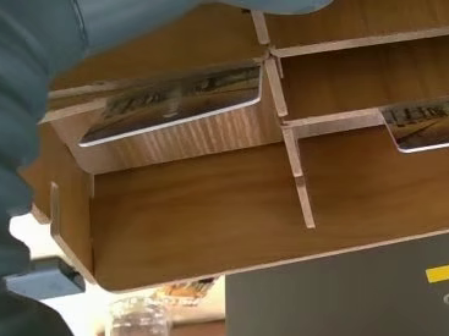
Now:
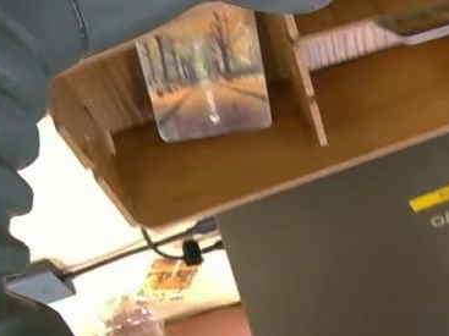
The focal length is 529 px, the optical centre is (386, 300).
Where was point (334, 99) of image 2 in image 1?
[330, 175]
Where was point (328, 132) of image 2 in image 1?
[316, 216]
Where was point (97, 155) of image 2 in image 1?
[67, 203]
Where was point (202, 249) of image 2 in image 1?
hidden
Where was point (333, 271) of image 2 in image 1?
[327, 334]
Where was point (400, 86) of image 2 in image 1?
[414, 169]
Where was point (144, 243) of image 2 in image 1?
hidden
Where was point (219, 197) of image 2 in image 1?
[187, 269]
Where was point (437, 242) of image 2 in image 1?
[444, 322]
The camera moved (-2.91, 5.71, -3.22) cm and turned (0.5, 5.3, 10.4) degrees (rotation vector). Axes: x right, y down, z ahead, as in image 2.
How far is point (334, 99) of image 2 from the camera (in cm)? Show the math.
In image 1: (330, 175)
Lens distortion: small
Without the rotation = (330, 175) rotated by (-0.5, -5.3, -10.4) degrees = (259, 195)
Parallax in y = 195 - 99 = 96 px
Pixels from centre = 195 - 300 = -105 px
Depth = (focal length * move down - pixels from centre * move ahead) / parallax = (529 * 5.71 - (-105) * (-3.22)) / 96 = (3020.59 - 338.1) / 96 = 2682.49 / 96 = 27.9 cm
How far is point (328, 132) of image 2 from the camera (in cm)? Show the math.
In image 1: (316, 216)
Lens distortion: small
Without the rotation = (316, 216) rotated by (-0.5, -5.3, -10.4) degrees = (252, 238)
Parallax in y = 238 - 132 = 106 px
Pixels from centre = 238 - 300 = -62 px
Depth = (focal length * move down - pixels from centre * move ahead) / parallax = (529 * 5.71 - (-62) * (-3.22)) / 106 = (3020.59 - 199.64) / 106 = 2820.95 / 106 = 26.6 cm
